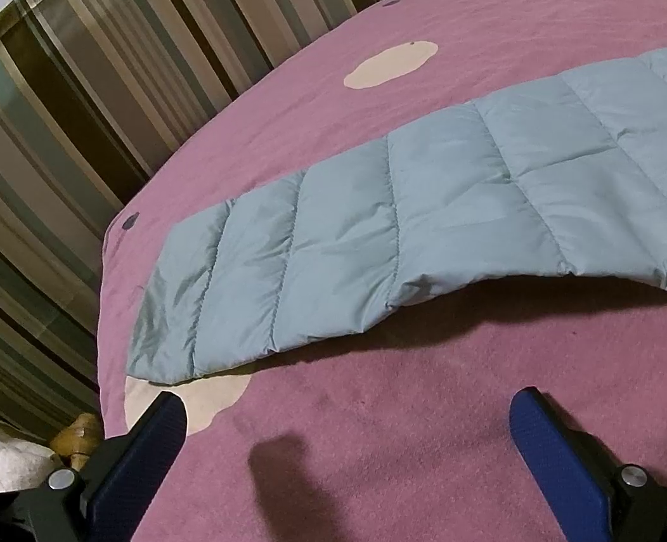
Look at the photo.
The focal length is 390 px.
- depth from camera for the striped cushion at (64, 99)
[1] 480 mm [2] 257 mm
- 1
- Depth estimate for the light blue quilted jacket at (476, 194), please.
[1] 99 mm [2] 140 mm [3] 198 mm
- 2
- Give me the range from the camera to the pink dotted bed cover at (413, 486).
[1] 158 mm [2] 96 mm [3] 258 mm
- 2
